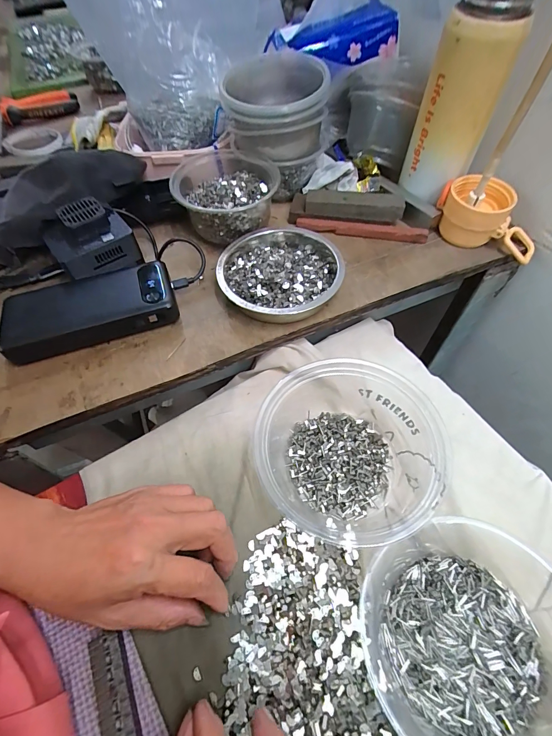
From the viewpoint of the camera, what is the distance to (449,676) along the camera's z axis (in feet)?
0.672

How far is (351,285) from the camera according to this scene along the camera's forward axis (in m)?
0.368

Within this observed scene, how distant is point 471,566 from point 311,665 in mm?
122

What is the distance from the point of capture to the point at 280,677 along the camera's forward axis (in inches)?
8.30

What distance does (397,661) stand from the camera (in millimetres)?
209

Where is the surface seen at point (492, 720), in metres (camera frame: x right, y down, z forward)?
(0.118, 0.192, 0.192)

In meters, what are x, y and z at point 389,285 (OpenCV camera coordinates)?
(0.117, -0.085, 0.363)

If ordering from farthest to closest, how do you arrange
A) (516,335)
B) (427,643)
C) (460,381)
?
(460,381), (516,335), (427,643)

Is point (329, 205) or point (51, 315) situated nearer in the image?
point (51, 315)

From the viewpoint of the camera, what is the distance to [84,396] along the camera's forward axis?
0.306 meters

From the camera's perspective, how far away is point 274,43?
41.1 centimetres

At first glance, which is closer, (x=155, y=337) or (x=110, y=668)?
(x=110, y=668)

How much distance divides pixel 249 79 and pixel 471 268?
32.9cm

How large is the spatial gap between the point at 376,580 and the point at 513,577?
10.1cm

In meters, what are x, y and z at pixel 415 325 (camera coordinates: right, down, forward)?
(0.269, -0.082, 0.681)

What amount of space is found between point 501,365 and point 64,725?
60.0cm

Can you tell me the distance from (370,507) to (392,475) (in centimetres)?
3.3

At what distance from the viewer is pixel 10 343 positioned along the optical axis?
0.310 meters

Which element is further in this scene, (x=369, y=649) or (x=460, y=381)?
(x=460, y=381)

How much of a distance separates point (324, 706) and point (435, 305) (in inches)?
23.84

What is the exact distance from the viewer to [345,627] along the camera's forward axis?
8.91 inches

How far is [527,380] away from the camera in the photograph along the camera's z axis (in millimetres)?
514

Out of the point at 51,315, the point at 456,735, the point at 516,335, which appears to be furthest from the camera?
the point at 516,335
